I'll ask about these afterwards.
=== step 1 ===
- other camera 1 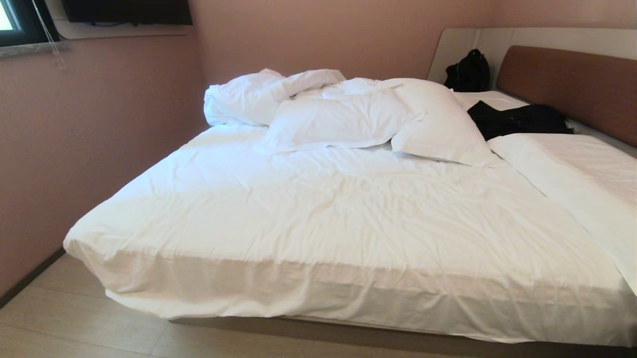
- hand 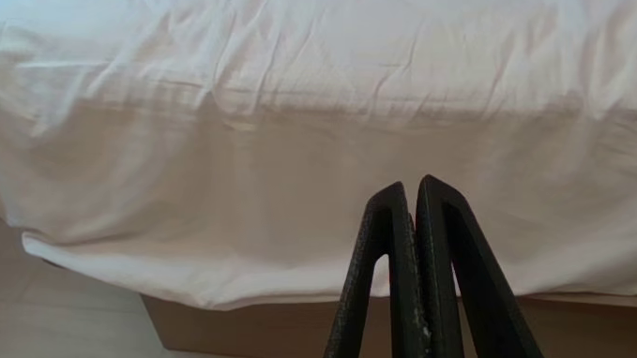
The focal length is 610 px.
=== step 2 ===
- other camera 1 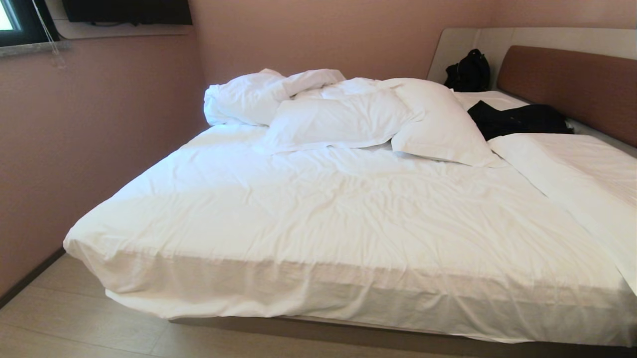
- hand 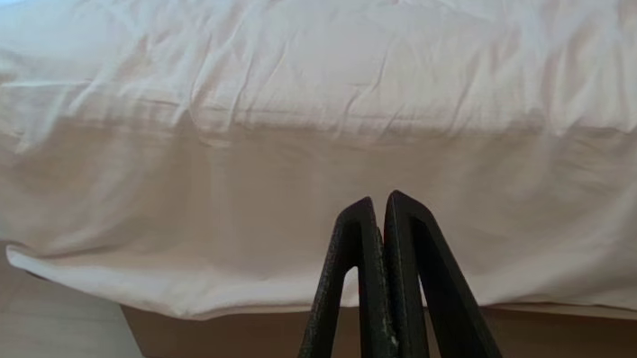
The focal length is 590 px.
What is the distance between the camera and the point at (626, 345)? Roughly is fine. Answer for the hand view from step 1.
81 cm
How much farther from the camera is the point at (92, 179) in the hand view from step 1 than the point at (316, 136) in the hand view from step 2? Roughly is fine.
11 cm
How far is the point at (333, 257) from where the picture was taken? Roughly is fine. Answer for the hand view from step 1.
68 cm
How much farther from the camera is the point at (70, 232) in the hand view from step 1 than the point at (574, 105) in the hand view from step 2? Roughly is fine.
19 cm
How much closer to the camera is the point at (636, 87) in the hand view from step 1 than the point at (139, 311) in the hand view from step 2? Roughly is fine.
42 cm
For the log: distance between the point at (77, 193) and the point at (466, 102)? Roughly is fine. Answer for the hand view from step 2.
44 cm
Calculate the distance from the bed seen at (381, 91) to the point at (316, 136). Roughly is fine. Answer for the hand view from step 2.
8 cm
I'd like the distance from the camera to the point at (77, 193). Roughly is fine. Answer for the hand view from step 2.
67 cm
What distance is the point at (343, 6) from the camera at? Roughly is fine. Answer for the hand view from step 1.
64 cm
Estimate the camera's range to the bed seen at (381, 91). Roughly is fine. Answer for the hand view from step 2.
57 cm
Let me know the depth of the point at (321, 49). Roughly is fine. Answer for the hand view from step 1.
60 cm
